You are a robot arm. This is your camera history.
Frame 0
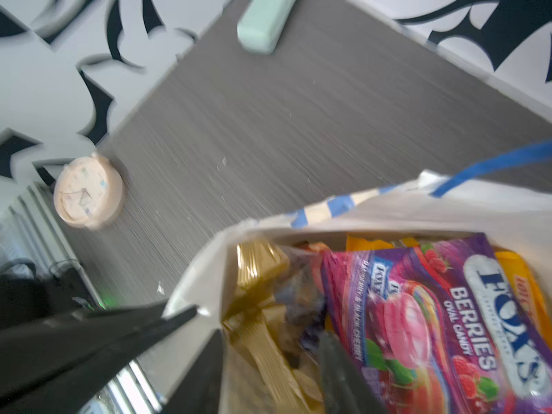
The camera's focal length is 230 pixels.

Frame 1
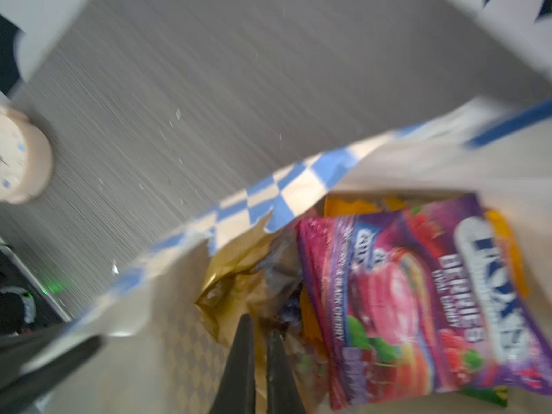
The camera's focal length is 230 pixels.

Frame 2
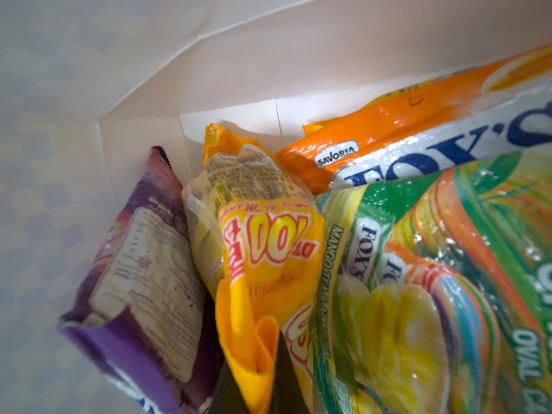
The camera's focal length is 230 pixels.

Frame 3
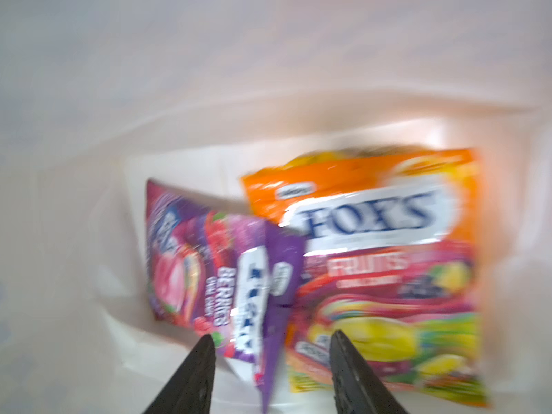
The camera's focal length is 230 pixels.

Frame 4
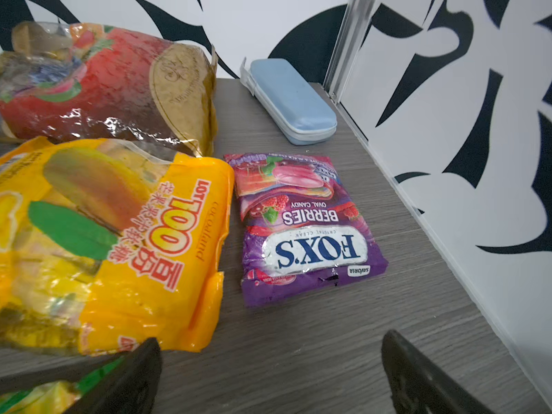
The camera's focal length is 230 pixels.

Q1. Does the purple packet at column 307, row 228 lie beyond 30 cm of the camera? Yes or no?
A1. No

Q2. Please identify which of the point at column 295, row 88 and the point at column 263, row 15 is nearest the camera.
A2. The point at column 295, row 88

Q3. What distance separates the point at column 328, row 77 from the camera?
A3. 48.3 cm

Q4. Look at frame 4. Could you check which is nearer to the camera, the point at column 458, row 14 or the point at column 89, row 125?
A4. The point at column 89, row 125

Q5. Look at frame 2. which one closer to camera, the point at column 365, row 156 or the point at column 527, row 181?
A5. The point at column 527, row 181

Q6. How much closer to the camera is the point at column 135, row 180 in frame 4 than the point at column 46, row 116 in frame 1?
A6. 21.0 cm

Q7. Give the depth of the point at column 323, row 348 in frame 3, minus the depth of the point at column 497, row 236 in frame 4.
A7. -8.0 cm

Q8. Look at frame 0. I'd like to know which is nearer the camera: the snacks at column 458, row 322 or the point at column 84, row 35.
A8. The snacks at column 458, row 322

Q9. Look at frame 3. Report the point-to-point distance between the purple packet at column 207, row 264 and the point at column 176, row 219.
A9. 4.7 cm

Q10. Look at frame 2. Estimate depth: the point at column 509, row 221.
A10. 7.9 cm

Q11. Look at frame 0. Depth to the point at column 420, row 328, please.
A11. 18.3 cm

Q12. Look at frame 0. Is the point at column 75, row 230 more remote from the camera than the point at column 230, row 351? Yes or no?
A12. Yes

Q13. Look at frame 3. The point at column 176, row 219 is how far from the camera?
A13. 20.1 cm

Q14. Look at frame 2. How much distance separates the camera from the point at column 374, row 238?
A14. 11.8 cm

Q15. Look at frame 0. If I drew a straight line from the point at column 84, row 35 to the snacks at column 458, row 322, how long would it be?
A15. 66.5 cm

